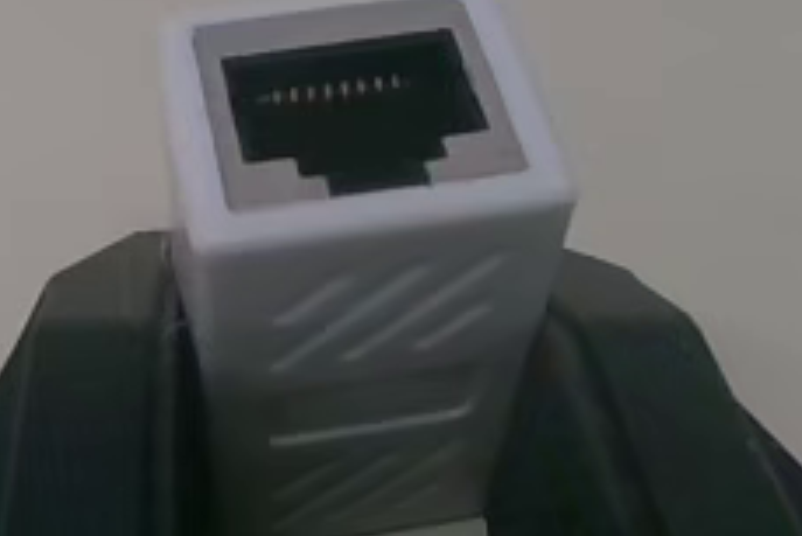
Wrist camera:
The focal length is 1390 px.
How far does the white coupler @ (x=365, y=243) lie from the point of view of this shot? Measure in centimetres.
about 7.1 cm
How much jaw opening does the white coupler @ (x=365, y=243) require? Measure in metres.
about 0.020 m
